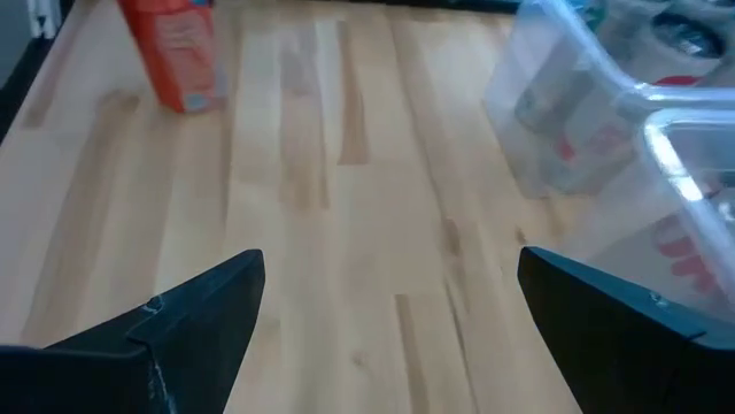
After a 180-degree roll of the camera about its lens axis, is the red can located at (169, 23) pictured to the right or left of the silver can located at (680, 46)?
right
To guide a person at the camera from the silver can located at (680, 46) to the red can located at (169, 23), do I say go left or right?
left
